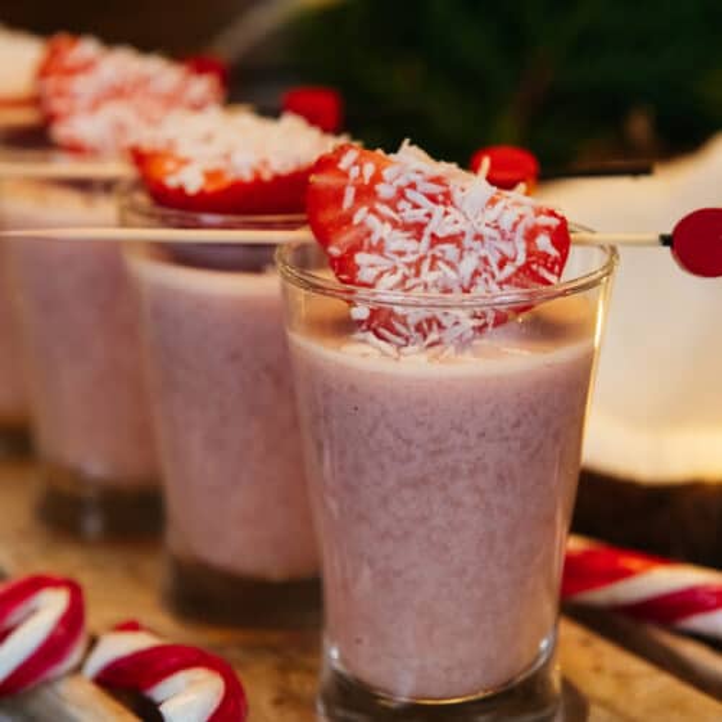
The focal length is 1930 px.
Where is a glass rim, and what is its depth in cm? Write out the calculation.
Pixel: (441, 298)
Opposite edges: (282, 277), (605, 280)
Span in pixels = √((605 − 282)² + (280 − 277)²) = 323 px
Actual span ≈ 4.5 cm
Depth = focal length × actual span ÷ span in pixels = 1930 × 4.5 ÷ 323 = 26.9 cm
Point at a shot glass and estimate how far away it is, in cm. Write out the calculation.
Pixel: (225, 423)
Opposite edges: (191, 215), (256, 623)
Span in pixels = √((256 − 191)² + (623 − 215)²) = 413 px
Actual span ≈ 7.1 cm
Depth = focal length × actual span ÷ span in pixels = 1930 × 7.1 ÷ 413 = 33.2 cm
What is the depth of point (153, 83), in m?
0.37
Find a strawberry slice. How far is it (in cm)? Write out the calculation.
Pixel: (428, 240)
Opposite edges: (306, 199), (558, 277)
Span in pixels = √((558 − 306)² + (277 − 199)²) = 264 px
Actual span ≈ 3.7 cm
Depth = focal length × actual span ÷ span in pixels = 1930 × 3.7 ÷ 264 = 27.0 cm
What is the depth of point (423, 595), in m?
0.29
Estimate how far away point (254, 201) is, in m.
0.31
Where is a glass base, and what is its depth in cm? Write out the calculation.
Pixel: (241, 598)
Opposite edges: (166, 586), (321, 611)
Span in pixels = √((321 − 166)² + (611 − 586)²) = 157 px
Actual span ≈ 2.8 cm
Depth = focal length × actual span ÷ span in pixels = 1930 × 2.8 ÷ 157 = 34.4 cm
